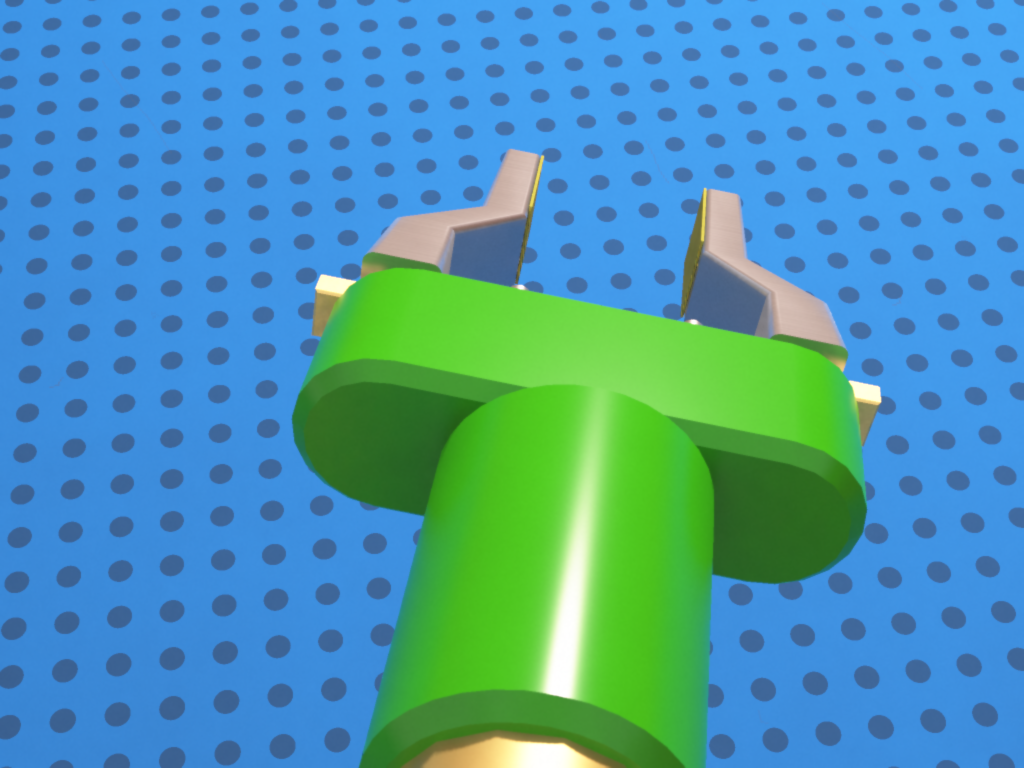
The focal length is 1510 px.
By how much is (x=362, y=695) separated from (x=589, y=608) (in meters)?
0.39

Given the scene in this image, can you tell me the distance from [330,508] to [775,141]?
29.7cm

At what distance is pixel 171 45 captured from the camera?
792 mm

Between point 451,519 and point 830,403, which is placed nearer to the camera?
point 451,519

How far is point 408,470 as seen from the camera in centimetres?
27.4

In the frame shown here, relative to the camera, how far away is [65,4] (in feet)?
2.65

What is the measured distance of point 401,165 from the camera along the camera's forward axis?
0.74 m

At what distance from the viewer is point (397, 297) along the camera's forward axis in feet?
0.92

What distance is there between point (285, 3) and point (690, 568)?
0.64 meters

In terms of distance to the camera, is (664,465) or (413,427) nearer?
(664,465)

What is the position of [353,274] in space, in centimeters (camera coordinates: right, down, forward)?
(-7.4, -5.1, 70.6)

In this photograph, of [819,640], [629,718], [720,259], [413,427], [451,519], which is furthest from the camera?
[819,640]

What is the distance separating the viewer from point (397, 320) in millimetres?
273

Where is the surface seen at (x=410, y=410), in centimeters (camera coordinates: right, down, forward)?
(-1.8, 0.5, 26.5)

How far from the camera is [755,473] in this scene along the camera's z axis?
0.26 meters

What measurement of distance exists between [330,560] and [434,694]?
42.2 centimetres

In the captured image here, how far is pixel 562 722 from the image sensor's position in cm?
19.9

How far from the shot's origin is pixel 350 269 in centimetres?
70.7

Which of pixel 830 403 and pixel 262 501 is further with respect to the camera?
pixel 262 501

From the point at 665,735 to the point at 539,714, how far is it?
1.8cm

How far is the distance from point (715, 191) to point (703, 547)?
0.398 ft

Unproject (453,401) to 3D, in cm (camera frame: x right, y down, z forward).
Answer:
(-1.0, 0.3, 26.3)

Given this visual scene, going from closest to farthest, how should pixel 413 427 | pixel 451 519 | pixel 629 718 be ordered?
1. pixel 629 718
2. pixel 451 519
3. pixel 413 427
